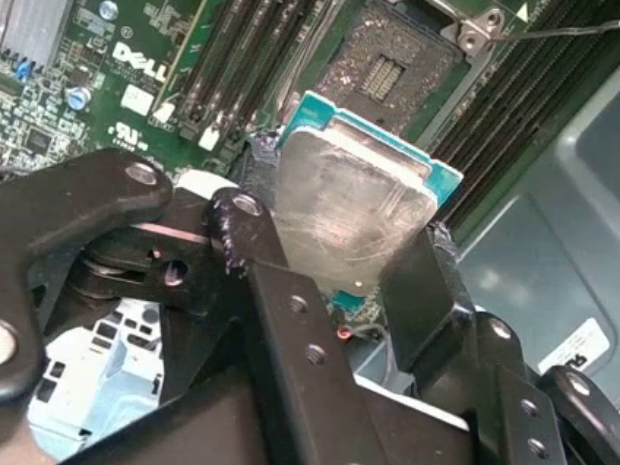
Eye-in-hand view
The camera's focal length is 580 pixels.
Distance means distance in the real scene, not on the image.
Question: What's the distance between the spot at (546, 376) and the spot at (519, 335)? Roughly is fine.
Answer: 6 in

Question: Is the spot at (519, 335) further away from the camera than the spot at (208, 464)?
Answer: Yes

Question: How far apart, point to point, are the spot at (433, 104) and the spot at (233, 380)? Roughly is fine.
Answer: 9 in

